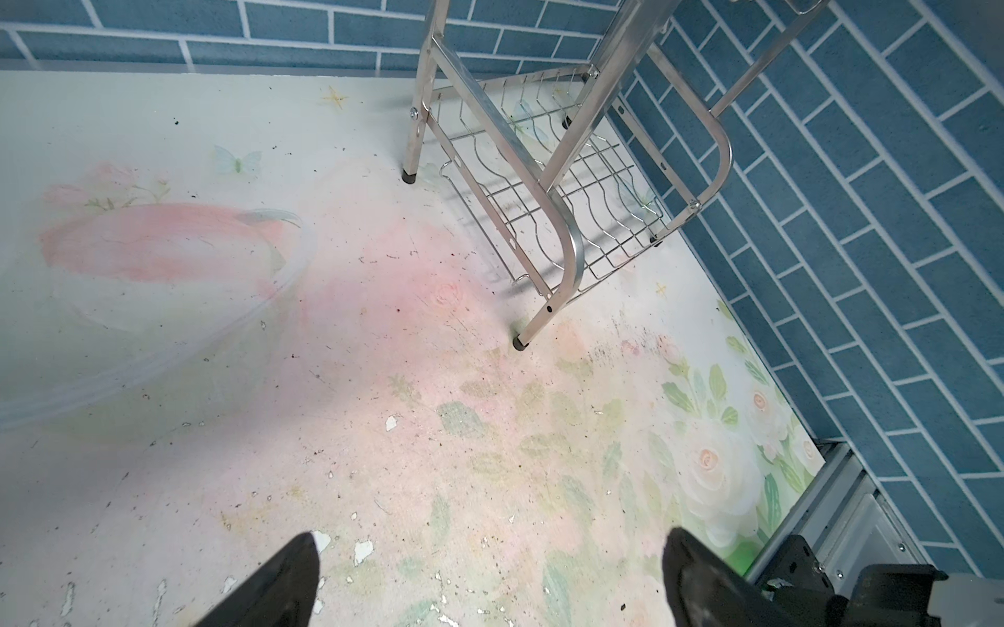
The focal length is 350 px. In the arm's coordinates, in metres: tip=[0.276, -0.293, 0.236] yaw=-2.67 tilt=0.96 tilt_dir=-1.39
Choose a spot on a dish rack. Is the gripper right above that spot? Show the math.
Dish rack: at (503, 125)
Going straight down, the gripper lands at: (386, 520)
Gap right in the picture ≈ 0.039 m
Gap up in the picture ≈ 0.262 m
Picture right, in the arm's axes = (cos(yaw), sin(yaw)) = (cos(-2.67), sin(-2.67)) = (-0.891, -0.454)
Picture up, in the arm's axes = (-sin(yaw), cos(yaw)) = (0.454, -0.891)
Move = gap right × picture right + gap up × picture up = 0.039 × (-0.891, -0.454) + 0.262 × (0.454, -0.891) = (0.084, -0.251) m
New position = tip + move = (0.276, -0.293) + (0.084, -0.251) = (0.360, -0.544) m
Distance to move = √(0.084² + (-0.251)²) = 0.265 m
Lined up (within 0.02 m)? 0.265 ≥ 0.02, so no
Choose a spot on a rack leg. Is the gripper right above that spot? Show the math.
Rack leg: at (420, 136)
Going straight down, the gripper lands at: (386, 520)
Gap right in the picture ≈ -0.014 m, ignoring height (the point only appears right of the landing spot because of the viewpoint)
Gap up in the picture ≈ 0.335 m
Picture right, in the arm's axes = (cos(yaw), sin(yaw)) = (cos(-2.67), sin(-2.67)) = (-0.891, -0.454)
Picture up, in the arm's axes = (-sin(yaw), cos(yaw)) = (0.454, -0.891)
Move = gap right × picture right + gap up × picture up = -0.014 × (-0.891, -0.454) + 0.335 × (0.454, -0.891) = (0.165, -0.292) m
New position = tip + move = (0.276, -0.293) + (0.165, -0.292) = (0.441, -0.585) m
Distance to move = √(0.165² + (-0.292)²) = 0.335 m
Lined up (within 0.02 m)? 0.335 ≥ 0.02, so no
